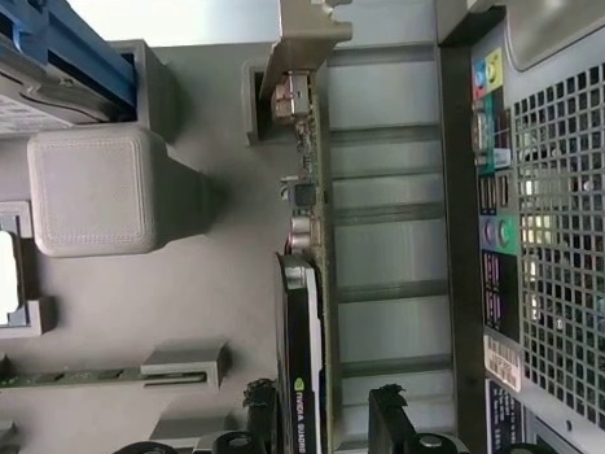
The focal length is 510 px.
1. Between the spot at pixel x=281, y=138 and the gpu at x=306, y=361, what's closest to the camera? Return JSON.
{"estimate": "gpu at x=306, y=361"}
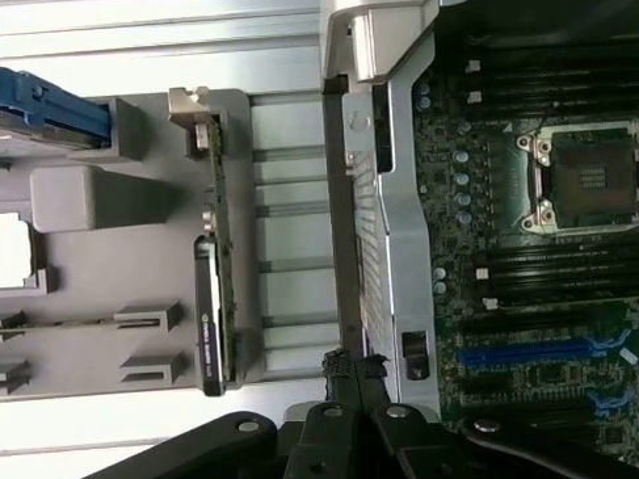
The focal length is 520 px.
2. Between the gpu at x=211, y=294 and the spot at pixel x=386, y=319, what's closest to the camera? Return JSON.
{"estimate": "spot at pixel x=386, y=319"}
